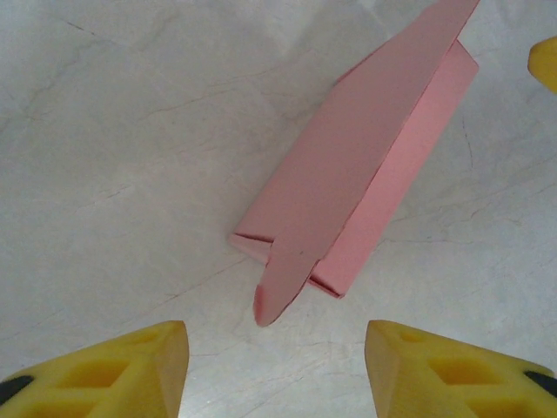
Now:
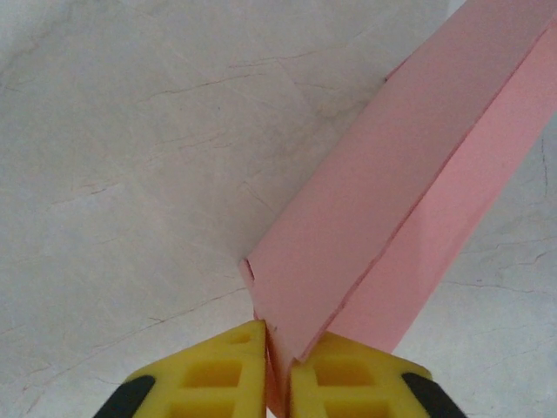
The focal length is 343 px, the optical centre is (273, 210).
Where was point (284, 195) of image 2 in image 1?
[263, 183]
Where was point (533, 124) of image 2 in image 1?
[454, 109]
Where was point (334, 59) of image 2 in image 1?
[291, 73]
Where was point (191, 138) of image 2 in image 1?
[184, 144]
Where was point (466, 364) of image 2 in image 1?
[428, 307]
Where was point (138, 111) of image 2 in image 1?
[140, 128]
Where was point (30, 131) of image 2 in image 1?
[54, 151]
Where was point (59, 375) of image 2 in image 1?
hidden
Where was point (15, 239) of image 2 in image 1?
[49, 240]
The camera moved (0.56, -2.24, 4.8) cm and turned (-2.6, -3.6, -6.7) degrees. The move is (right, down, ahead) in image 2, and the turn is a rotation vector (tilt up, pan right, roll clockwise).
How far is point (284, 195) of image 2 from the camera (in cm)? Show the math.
Match in image 1: (263, 183)
Lens distortion: small
Corrected for the turn = (263, 183) rotated by (2.6, 3.6, 6.7) degrees = (289, 168)
Shift in y = 168 - 195 = -27 px
Pixels from centre = 168 - 210 = -42 px
Depth = (focal length · move down - pixels from centre · move ahead) / shift = (343 · (-2.24) - (-42) · 4.8) / (-27) = (-768.32 - (-201.6)) / (-27) = -566.72 / (-27) = 21.0 cm
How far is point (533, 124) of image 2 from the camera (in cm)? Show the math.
Match in image 1: (454, 109)
Lens distortion: small
Corrected for the turn = (454, 109) rotated by (2.6, 3.6, 6.7) degrees = (497, 112)
Shift in x = 497 - 533 = -36 px
Pixels from centre = 497 - 273 = 224 px
Depth = (focal length · move right - pixels from centre · move ahead) / shift = (343 · 0.56 - 224 · 4.8) / (-36) = (192.08 - 1075.2) / (-36) = -883.12 / (-36) = 24.5 cm
